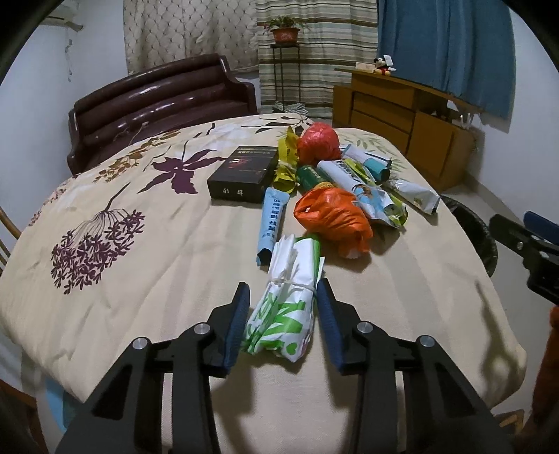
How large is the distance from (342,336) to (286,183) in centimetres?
16.9

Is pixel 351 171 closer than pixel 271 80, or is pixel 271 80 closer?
pixel 351 171

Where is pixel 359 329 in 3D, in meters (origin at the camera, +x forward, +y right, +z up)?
(0.067, 0.027, -0.033)

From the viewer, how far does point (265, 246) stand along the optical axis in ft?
0.492

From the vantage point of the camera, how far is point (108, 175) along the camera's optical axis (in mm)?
292

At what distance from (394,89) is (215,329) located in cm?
170.6

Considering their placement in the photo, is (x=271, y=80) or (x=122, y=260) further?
(x=271, y=80)

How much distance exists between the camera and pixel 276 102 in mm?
2091

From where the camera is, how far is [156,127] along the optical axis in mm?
1506

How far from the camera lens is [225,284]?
141 millimetres

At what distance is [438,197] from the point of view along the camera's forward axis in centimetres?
16.1

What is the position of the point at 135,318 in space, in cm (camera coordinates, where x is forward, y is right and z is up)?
(11.8, -10.5, -5.9)

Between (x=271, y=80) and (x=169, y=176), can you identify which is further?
(x=271, y=80)

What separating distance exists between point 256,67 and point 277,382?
2889mm

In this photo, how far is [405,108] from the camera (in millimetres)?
1139

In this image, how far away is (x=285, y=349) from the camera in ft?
0.292

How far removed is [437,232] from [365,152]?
14.2 cm

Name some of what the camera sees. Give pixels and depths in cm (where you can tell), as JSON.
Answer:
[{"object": "green-white bag", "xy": [285, 307], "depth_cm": 10.2}, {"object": "black-lined bin", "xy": [475, 231]}]
